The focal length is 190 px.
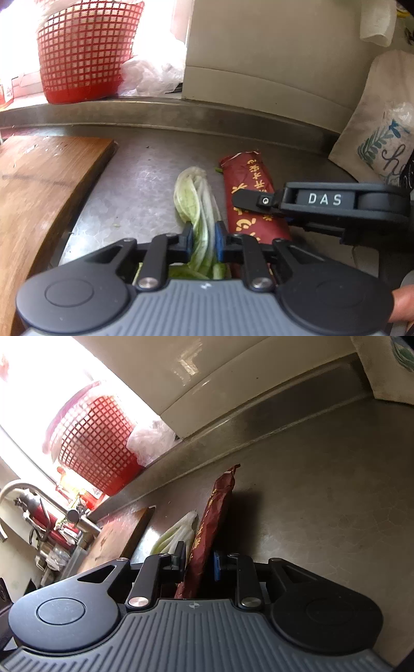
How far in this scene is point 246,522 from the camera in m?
0.159

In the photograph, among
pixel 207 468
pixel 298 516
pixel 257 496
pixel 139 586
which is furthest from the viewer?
pixel 207 468

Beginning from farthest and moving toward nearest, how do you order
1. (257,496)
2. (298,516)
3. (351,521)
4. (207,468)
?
1. (207,468)
2. (257,496)
3. (298,516)
4. (351,521)

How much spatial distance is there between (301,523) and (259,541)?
0.034 m

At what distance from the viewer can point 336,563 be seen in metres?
0.085

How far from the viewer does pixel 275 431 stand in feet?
0.716

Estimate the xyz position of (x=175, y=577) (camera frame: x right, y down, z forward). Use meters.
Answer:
(-0.014, 0.038, 0.091)

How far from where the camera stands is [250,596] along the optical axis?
0.197ft

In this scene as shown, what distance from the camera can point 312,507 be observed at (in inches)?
4.72

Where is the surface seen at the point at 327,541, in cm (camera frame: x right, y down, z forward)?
(7.6, 2.4, 9.7)

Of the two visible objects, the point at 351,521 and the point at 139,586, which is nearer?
the point at 139,586

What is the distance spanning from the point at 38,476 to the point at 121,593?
47.11 inches

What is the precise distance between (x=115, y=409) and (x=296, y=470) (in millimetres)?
349

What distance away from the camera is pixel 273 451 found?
7.73 inches

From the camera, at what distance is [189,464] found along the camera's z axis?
30.5 cm

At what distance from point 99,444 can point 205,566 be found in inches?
13.15

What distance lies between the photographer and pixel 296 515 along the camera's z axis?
12.6cm

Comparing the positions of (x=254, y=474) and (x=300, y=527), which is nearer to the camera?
(x=300, y=527)

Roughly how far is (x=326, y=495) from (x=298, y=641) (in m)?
0.109

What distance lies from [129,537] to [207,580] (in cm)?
20.9

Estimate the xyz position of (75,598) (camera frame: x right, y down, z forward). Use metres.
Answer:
(-0.045, 0.034, 0.051)

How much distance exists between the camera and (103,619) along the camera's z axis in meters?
0.045

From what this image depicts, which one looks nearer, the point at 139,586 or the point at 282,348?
the point at 139,586
